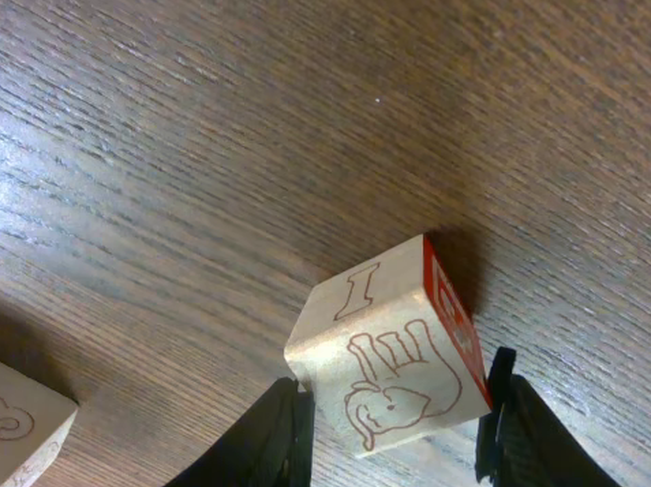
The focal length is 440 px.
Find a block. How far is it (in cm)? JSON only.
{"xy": [382, 351], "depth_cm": 8.3}
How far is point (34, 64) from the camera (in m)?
0.098
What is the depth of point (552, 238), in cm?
10.1
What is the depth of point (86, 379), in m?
0.132
